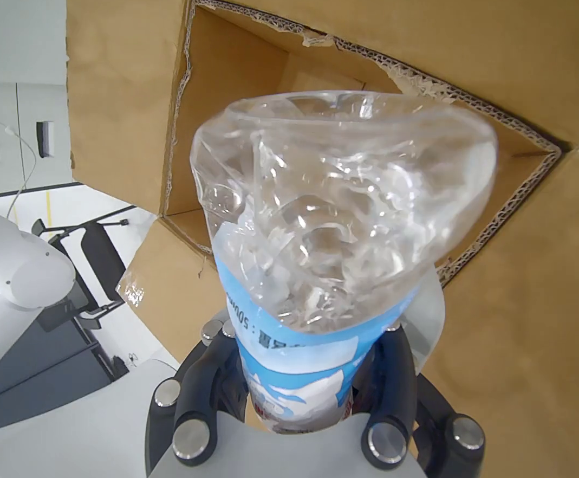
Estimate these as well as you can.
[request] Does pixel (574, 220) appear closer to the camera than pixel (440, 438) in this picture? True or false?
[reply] False
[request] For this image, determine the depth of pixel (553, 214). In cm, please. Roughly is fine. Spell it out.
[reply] Twelve centimetres
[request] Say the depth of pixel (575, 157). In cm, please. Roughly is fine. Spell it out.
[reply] Twelve centimetres
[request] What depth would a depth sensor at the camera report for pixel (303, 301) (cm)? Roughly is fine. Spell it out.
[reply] Seven centimetres
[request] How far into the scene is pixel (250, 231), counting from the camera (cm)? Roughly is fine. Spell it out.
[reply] Seven centimetres
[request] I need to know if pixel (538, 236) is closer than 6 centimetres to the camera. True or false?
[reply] False
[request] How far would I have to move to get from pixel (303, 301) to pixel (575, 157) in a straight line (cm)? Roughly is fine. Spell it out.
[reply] Sixteen centimetres
